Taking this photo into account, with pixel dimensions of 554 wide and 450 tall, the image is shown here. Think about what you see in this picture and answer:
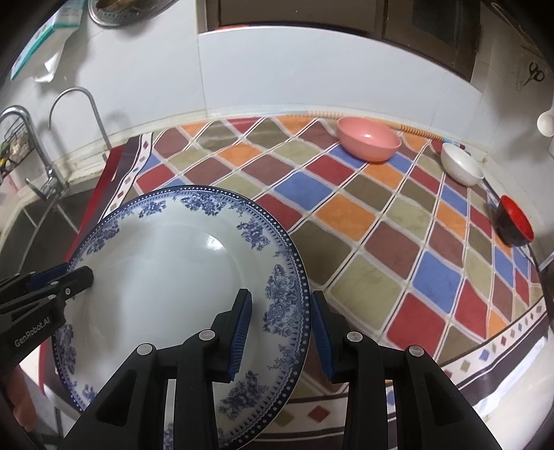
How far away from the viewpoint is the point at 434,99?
34.5cm

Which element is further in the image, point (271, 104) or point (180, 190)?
point (271, 104)

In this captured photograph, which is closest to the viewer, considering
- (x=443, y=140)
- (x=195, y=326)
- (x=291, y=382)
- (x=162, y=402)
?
(x=162, y=402)

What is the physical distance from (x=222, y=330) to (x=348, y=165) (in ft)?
1.098

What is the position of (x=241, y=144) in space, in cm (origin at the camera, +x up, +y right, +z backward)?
(17.7, -7.3, -37.3)

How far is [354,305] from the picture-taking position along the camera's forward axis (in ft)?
0.633

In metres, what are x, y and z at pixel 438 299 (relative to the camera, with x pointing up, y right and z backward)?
(-0.072, 0.183, -0.191)

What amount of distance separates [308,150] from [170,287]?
31.9 centimetres

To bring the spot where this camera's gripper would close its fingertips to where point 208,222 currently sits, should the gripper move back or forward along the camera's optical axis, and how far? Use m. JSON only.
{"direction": "forward", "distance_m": 0.029}

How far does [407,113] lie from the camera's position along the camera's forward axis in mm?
388

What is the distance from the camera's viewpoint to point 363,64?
0.305m

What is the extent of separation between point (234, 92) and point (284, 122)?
4.89 inches

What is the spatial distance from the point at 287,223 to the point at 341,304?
0.373ft

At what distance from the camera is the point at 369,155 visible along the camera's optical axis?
321mm

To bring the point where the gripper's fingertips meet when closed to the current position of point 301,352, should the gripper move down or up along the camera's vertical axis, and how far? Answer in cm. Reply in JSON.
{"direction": "down", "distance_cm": 2.0}

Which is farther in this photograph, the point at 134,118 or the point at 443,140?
the point at 443,140

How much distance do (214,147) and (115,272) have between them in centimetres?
30.3

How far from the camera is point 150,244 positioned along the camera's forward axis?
0.511 ft

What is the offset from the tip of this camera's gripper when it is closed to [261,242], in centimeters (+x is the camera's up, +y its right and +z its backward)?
(3.3, -1.3, -1.0)

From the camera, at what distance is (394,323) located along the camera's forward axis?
0.180 metres

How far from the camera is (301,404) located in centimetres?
13.7

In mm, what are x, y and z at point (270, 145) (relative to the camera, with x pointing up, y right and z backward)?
(172, -18, -370)

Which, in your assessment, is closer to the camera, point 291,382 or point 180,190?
point 291,382

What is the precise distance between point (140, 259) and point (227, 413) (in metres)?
0.136

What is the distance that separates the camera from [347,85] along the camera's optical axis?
1.145ft

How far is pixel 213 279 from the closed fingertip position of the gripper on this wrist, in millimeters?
51

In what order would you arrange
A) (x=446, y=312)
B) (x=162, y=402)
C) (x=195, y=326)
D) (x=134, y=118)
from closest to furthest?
(x=162, y=402)
(x=195, y=326)
(x=446, y=312)
(x=134, y=118)
